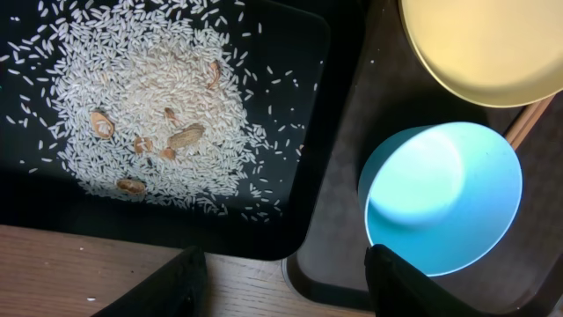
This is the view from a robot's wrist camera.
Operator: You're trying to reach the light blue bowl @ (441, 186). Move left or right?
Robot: right
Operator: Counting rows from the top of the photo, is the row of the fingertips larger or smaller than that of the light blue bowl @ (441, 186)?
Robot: larger
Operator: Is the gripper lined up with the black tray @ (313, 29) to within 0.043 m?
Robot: nope
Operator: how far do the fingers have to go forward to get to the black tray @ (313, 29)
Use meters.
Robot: approx. 0.152 m
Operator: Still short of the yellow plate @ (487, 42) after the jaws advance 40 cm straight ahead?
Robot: nope
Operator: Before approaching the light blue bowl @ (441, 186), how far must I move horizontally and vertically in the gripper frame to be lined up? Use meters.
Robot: 0.138 m right, 0.058 m down
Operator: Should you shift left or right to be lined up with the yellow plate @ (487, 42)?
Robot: right
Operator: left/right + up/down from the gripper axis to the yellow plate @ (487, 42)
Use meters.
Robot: 0.159 m right, 0.057 m up
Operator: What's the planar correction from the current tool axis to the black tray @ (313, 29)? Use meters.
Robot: 0.022 m right, 0.066 m up
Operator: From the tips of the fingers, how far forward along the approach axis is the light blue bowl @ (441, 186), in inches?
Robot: approx. 5.6 in
